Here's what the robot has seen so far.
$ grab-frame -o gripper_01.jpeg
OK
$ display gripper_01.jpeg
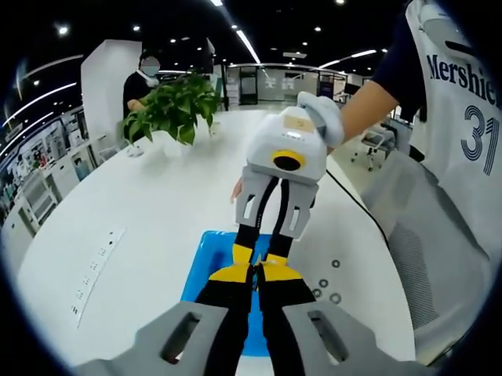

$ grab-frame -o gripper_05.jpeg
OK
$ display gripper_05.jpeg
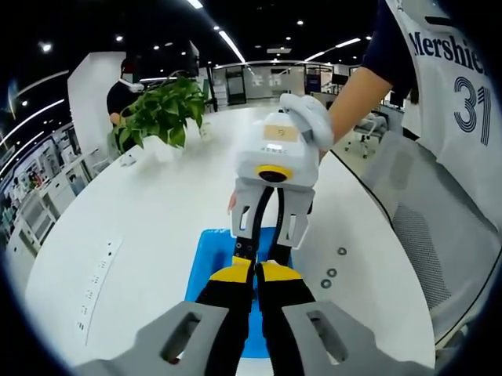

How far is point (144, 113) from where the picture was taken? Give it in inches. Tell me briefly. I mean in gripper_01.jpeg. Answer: The camera sees point (144, 113) at a depth of 17.8 inches.
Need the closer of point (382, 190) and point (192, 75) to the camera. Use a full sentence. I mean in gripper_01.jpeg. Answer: Point (382, 190) and point (192, 75) differ in depth, and the closer of them is point (382, 190).
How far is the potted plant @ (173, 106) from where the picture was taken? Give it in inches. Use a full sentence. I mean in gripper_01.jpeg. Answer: From where the picture was taken, the potted plant @ (173, 106) is about 17.4 inches away.
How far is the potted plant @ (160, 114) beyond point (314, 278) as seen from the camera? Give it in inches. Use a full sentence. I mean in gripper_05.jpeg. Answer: Seen from the camera, the potted plant @ (160, 114) lies further off than point (314, 278) by about 9.3 inches.
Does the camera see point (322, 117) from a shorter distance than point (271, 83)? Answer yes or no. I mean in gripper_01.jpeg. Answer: yes
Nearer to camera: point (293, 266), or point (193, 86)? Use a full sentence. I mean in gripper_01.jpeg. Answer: The nearer to the camera, of point (293, 266) and point (193, 86), is point (293, 266).
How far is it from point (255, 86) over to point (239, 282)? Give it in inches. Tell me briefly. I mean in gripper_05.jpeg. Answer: The estimated distance from point (239, 282) to point (255, 86) is 262.2 inches.
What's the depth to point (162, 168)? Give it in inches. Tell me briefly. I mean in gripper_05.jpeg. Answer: The camera sees point (162, 168) at a depth of 22.0 inches.
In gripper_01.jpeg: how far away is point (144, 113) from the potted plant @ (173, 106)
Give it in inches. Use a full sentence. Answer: A string stretched from the potted plant @ (173, 106) to point (144, 113) would measure 5.2 inches.
